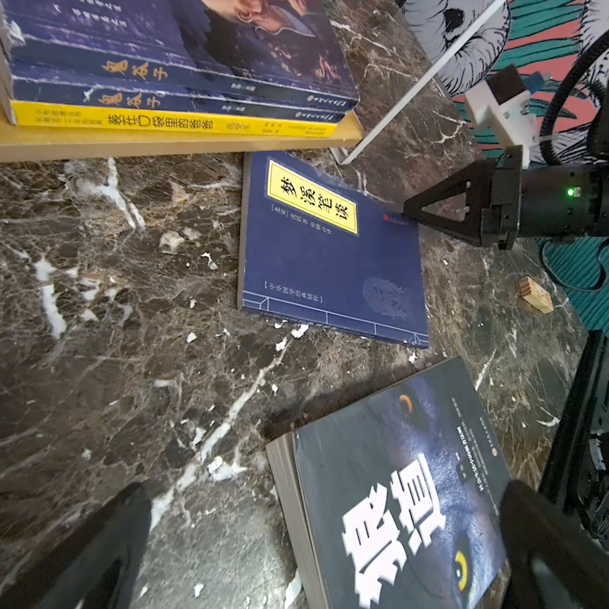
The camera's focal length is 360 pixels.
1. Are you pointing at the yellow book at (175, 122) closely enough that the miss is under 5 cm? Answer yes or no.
no
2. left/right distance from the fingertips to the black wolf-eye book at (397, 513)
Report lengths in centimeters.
right by 5.0
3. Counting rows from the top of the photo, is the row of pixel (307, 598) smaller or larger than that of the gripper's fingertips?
larger
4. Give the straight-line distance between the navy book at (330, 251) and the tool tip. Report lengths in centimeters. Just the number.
21.9
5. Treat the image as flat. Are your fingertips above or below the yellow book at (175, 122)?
below
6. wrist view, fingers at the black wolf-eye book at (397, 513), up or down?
down
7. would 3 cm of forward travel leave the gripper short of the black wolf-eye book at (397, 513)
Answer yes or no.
yes
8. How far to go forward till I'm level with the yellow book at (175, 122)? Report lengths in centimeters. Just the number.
16.3
